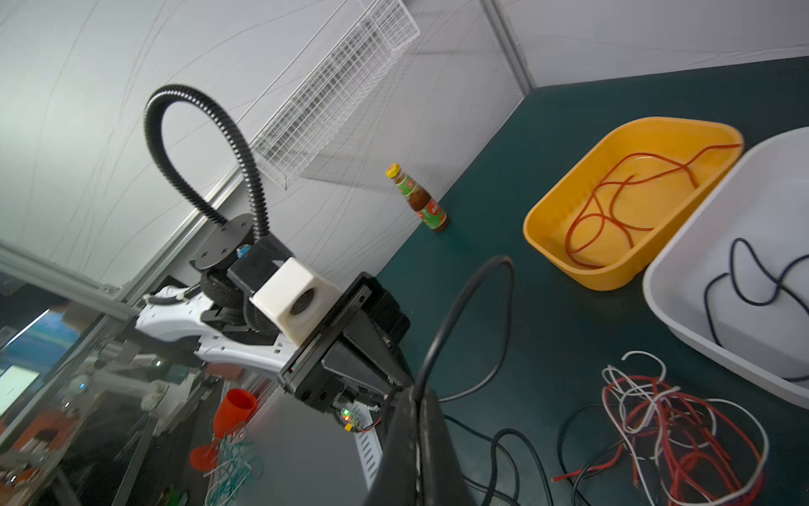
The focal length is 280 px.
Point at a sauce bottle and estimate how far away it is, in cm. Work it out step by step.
Location: (422, 203)
Edge pixels: (390, 165), (444, 228)
Size in the image = sqrt((444 - 390)**2 + (228 - 165)**2) = 83 px
Real size ~ 19.2 cm
Distance from the camera = focal length * real size / size in the image = 280 * 19.2 / 83 = 64.8 cm
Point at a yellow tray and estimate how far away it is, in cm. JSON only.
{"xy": [655, 204], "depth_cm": 40.3}
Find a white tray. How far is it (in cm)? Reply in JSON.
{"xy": [684, 266], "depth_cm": 31.5}
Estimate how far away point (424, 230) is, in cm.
75.7
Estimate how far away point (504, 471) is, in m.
0.343
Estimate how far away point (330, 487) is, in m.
0.488
